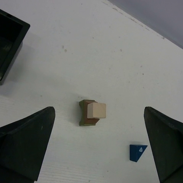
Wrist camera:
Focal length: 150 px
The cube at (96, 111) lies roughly 5.8 inches from the fingertips.
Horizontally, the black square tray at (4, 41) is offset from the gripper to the left.
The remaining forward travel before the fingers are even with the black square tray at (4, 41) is 8.3 inches.
